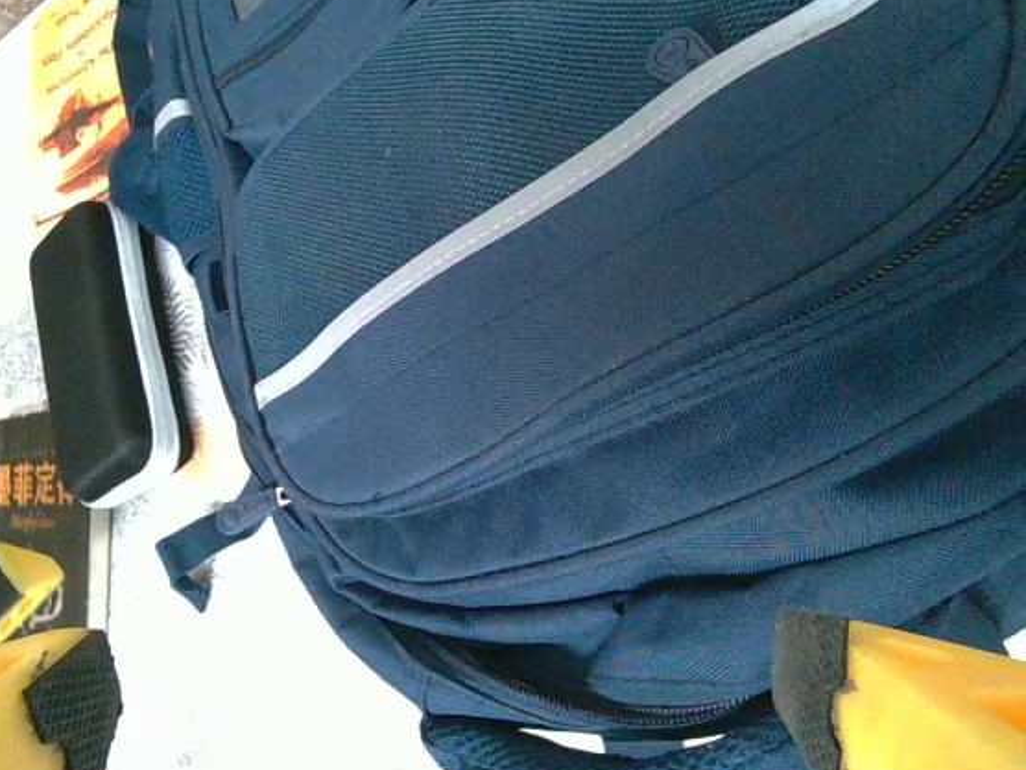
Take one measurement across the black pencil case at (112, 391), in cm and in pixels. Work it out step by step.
Real size ≈ 17.0 cm
Opposite edges: (77, 206), (133, 496)
Size in the image = √((133 − 77)² + (496 − 206)²) = 295 px
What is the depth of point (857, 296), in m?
0.138
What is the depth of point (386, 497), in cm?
21.2
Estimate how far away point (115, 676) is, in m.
0.095
